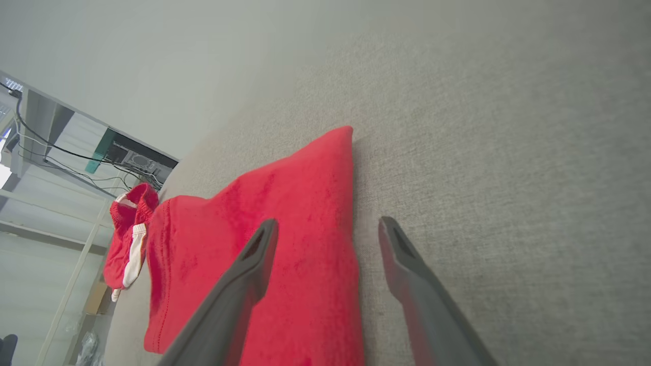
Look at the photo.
Prompt: What's the distance to the surface at (489, 115) from the camera position? Give it in inches. A rough figure will do. Say it as you would aloud.
Response: five inches

Prompt: What's the distance to the surface at (355, 220) from the camera position? Give it in inches. A rough figure will do. Say it as you would aloud.
Response: six inches

Prompt: What's the distance to the surface at (201, 216) from the camera position? Give it in inches. A rough figure will do. Say it as you would aloud.
Response: eight inches

Prompt: What's the distance to the surface at (108, 107) from the camera position? Give it in inches. A rough figure will do. Say it as you would aloud.
Response: thirty-one inches

Prompt: What's the distance to the surface at (199, 348) from the camera position? Give it in inches. A rough figure will do. Say it as you would aloud.
Response: two inches

Prompt: What's the distance to the surface at (127, 105) from the camera position? Give it in inches. A rough figure will do. Say it as you would aloud.
Response: thirty-one inches

